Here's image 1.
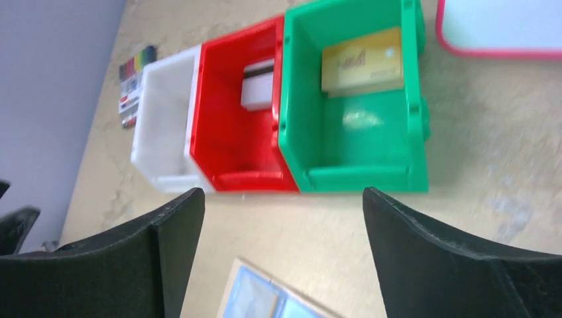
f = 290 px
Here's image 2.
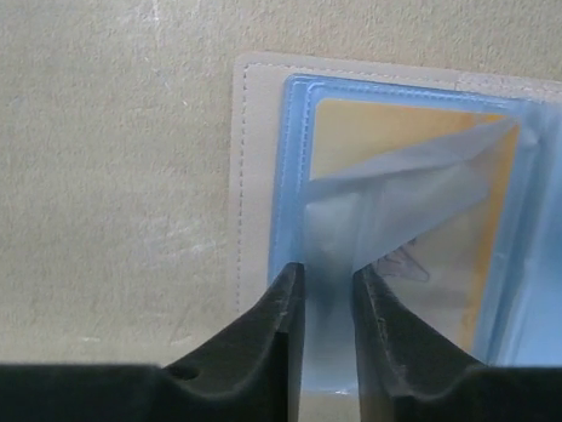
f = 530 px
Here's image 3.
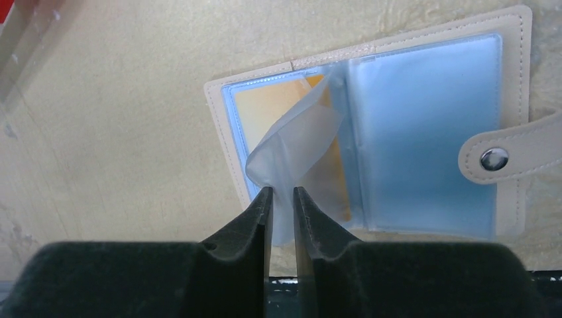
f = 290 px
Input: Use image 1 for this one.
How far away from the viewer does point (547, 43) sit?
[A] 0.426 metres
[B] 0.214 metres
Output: B
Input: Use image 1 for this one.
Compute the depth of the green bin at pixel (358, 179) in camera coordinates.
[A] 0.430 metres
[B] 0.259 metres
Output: B
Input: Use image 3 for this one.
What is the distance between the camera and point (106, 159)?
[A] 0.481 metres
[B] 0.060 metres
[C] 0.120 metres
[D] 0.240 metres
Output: D
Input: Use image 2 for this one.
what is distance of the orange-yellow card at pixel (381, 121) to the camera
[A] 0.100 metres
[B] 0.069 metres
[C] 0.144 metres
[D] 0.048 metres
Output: C
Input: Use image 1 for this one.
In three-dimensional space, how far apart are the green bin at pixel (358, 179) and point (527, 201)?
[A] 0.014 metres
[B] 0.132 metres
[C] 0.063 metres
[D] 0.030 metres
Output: B
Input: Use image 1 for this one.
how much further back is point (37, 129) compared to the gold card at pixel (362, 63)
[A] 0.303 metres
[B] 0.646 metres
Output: A
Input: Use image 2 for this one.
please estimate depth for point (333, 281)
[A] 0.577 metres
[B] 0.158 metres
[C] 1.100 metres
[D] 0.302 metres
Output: B
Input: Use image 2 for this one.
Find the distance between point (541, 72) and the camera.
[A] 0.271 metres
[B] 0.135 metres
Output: B
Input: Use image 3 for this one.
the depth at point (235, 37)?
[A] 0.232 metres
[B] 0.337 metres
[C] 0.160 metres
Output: C
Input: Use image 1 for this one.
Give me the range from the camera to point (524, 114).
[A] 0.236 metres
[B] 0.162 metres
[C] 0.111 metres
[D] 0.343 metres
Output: A
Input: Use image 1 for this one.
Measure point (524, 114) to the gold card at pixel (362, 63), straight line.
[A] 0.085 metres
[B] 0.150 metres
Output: B
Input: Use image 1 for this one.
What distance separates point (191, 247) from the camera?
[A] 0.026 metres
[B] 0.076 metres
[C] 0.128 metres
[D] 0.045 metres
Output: C
